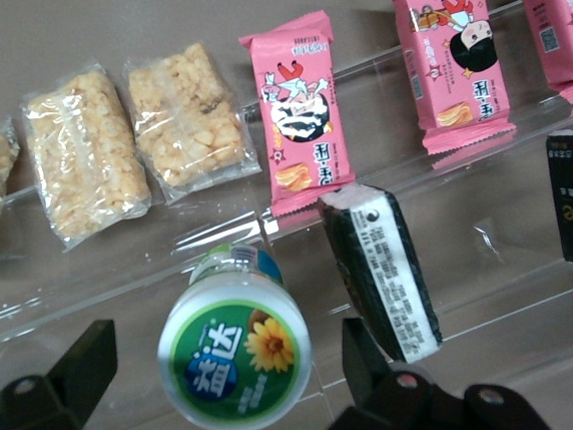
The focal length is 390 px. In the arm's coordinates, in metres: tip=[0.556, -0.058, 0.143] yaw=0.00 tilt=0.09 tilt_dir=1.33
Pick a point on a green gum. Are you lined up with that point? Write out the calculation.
Green gum: at (234, 358)
Going straight down, the gripper lands at: (232, 322)
Offset right in the image: about 0.002 m
Offset up in the image: about -0.004 m
Image right, in the arm's axes = (cos(yaw), sin(yaw)) = (cos(0.00), sin(0.00)) = (1.000, 0.000)
Image up, in the arm's axes = (-sin(yaw), cos(yaw)) = (0.000, 1.000)
Move = offset right * image right + offset up * image up = 0.002 * (1.000, 0.000) + (-0.004) * (0.000, 1.000) = (0.002, -0.004) m
Goal = tip + move = (0.556, -0.058) + (0.002, -0.004) = (0.558, -0.062) m
Length of the move = sqrt(0.002^2 + (-0.004)^2) = 0.004 m
Lined up (within 0.02 m)? 0.004 < 0.02, so yes
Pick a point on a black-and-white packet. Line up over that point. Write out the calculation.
Black-and-white packet: at (380, 272)
Going straight down, the gripper lands at: (232, 322)
Offset right in the image: about 0.062 m
Offset up in the image: about 0.017 m
Image right, in the arm's axes = (cos(yaw), sin(yaw)) = (cos(0.00), sin(0.00)) = (1.000, 0.000)
Image up, in the arm's axes = (-sin(yaw), cos(yaw)) = (0.000, 1.000)
Move = offset right * image right + offset up * image up = 0.062 * (1.000, 0.000) + 0.017 * (0.000, 1.000) = (0.062, 0.017) m
Goal = tip + move = (0.556, -0.058) + (0.062, 0.017) = (0.618, -0.041) m
Length of the move = sqrt(0.062^2 + 0.017^2) = 0.064 m
Lined up already (within 0.02 m)? 0.064 >= 0.02, so no
